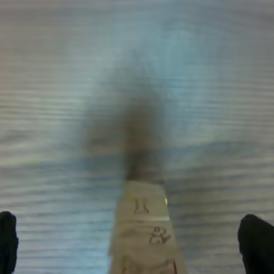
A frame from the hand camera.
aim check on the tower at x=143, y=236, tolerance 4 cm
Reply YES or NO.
YES

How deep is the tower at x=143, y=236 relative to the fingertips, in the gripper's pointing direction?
1.4 cm

